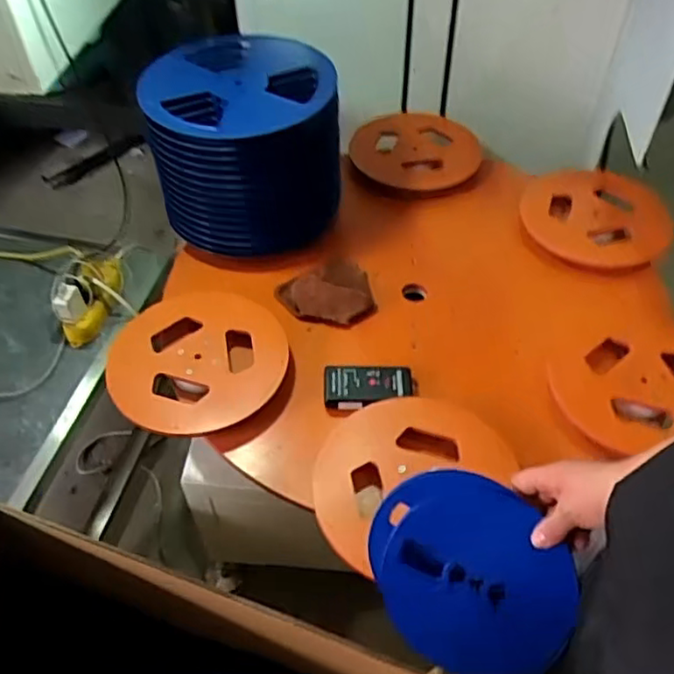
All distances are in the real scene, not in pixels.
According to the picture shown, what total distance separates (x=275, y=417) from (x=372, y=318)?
24.5 centimetres

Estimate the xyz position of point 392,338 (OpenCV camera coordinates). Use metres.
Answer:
(0.089, 0.002, 1.057)

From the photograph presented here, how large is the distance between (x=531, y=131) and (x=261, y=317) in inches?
30.52

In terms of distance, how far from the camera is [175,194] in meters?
1.043

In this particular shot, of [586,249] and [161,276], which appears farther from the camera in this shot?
[161,276]

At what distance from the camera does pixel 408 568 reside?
2.041ft

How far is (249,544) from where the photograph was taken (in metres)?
1.116

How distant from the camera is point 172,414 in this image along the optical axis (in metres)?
0.926

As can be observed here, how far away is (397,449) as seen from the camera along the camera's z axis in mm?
896

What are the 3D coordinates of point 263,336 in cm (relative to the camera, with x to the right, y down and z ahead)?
(-11.3, -0.1, 102.5)

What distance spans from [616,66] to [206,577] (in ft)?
4.281

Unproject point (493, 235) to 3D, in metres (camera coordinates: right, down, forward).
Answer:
(0.283, -0.185, 1.195)

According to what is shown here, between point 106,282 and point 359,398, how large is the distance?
0.500 meters

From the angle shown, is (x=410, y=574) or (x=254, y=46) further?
(x=254, y=46)

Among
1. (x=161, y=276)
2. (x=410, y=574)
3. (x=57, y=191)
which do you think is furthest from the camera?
(x=57, y=191)

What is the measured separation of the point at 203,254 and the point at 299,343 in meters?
0.241

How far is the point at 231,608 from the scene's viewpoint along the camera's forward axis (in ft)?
2.462

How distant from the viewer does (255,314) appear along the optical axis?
3.440 ft

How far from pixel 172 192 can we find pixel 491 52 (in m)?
0.674

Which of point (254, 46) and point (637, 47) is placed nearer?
point (254, 46)

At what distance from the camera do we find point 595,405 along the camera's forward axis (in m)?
0.944

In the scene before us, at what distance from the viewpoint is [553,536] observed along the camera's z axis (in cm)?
57.2

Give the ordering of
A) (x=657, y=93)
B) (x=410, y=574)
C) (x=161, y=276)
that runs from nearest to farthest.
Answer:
(x=410, y=574), (x=161, y=276), (x=657, y=93)
